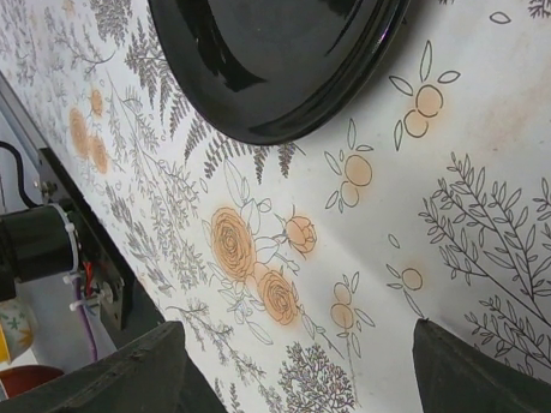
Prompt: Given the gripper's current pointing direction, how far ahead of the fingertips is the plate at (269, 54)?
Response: It's 3.6 inches.

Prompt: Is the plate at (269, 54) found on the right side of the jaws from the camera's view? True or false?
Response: False

